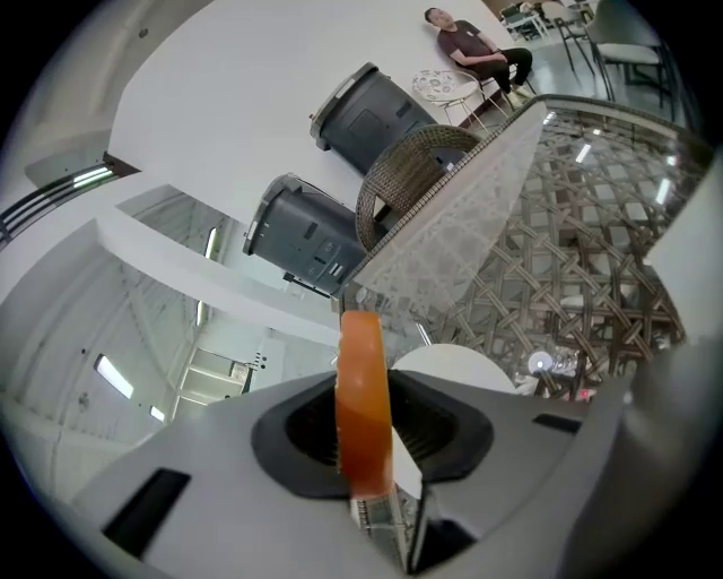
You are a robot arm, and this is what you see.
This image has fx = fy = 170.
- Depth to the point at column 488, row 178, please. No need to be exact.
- Looks like 0.20 m.
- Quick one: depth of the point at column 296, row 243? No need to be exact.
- Its depth is about 1.02 m.
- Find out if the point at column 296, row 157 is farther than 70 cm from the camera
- yes
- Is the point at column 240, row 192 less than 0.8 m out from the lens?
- no
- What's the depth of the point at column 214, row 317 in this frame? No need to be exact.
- The camera is 5.02 m from the point at column 214, row 317.
